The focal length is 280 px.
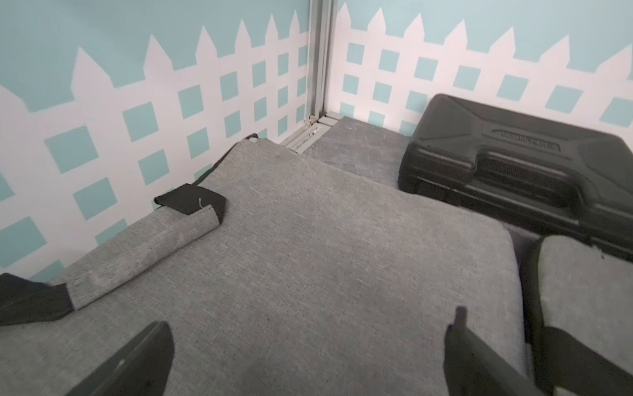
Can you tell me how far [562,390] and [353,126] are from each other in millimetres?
391

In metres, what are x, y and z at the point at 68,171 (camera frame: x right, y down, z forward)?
(-0.212, -0.022, 0.231)

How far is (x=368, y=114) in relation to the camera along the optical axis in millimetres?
548

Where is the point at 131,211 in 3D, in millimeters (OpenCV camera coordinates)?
(-199, 13, 296)

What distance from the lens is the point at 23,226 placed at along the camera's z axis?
0.713 ft

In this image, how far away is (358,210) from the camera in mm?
264

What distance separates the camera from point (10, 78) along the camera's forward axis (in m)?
0.177

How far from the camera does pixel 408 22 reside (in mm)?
442

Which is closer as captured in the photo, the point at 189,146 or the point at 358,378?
the point at 358,378

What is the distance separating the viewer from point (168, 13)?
0.836 feet

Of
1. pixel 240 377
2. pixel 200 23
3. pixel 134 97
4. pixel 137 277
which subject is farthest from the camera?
pixel 200 23

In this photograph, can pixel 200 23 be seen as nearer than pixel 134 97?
No

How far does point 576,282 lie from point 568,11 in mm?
328

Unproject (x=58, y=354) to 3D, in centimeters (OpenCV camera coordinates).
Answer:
(-13.8, 7.8, 14.9)

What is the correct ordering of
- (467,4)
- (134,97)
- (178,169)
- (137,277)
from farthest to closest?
1. (467,4)
2. (178,169)
3. (134,97)
4. (137,277)

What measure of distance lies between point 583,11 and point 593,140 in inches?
5.98

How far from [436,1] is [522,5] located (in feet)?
0.355

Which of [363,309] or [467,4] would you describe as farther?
[467,4]

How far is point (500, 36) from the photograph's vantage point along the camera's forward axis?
39.8 cm

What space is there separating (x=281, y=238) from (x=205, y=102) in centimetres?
20.2

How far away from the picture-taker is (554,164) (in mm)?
301

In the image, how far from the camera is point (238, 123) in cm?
39.5

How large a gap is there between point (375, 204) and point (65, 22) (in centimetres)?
28.2
